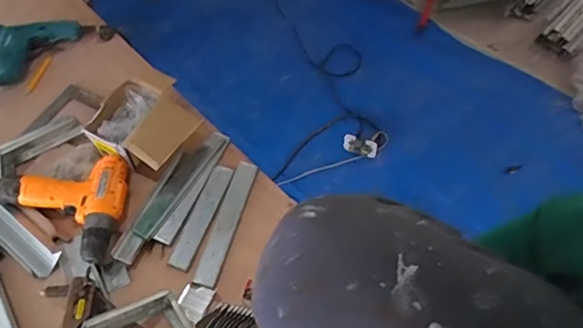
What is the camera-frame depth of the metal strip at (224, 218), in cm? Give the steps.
Opposite edges: (247, 163), (202, 285)
Real size parallel to the image plane ≈ 22.0 cm
Size in pixels = sqrt((247 - 202)^2 + (285 - 163)^2) = 130 px
Focal length ≈ 510 px
Depth = focal length * real size / size in pixels = 510 * 22.0 / 130 = 86.3 cm
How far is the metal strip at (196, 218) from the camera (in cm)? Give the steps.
Opposite edges: (224, 166), (176, 268)
Real size parallel to the image plane ≈ 19.2 cm
Size in pixels = sqrt((224 - 176)^2 + (268 - 166)^2) = 113 px
Depth = focal length * real size / size in pixels = 510 * 19.2 / 113 = 86.7 cm
